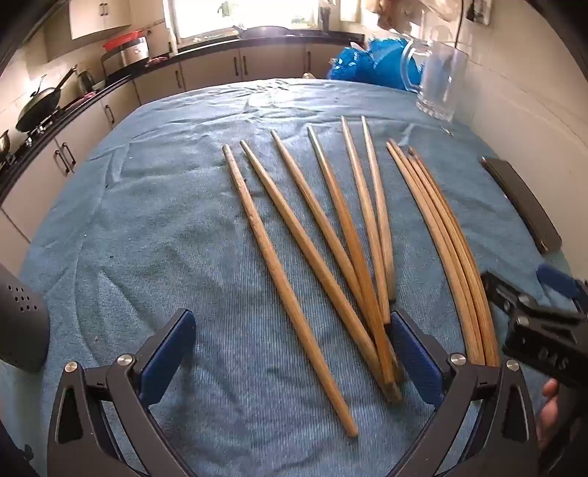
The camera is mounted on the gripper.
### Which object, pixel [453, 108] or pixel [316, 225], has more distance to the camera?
pixel [453, 108]

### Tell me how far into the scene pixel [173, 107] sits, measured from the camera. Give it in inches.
12.4

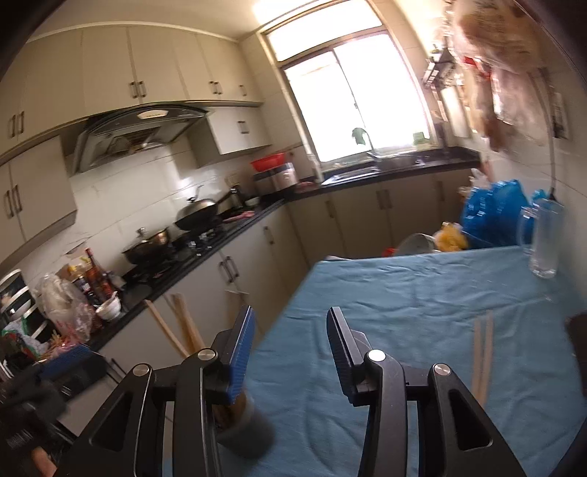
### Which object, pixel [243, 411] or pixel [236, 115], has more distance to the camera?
pixel [236, 115]

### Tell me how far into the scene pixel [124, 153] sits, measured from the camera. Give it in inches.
42.6

